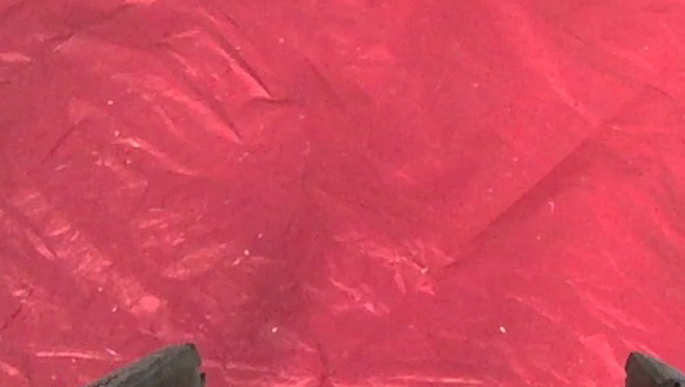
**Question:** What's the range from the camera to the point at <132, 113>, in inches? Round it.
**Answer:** 14

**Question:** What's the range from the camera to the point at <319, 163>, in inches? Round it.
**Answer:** 14

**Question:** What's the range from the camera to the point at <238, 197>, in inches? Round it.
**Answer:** 14

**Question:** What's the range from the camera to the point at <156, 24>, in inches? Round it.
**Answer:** 15

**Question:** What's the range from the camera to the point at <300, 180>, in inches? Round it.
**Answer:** 14

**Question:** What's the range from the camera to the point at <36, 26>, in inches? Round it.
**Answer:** 14

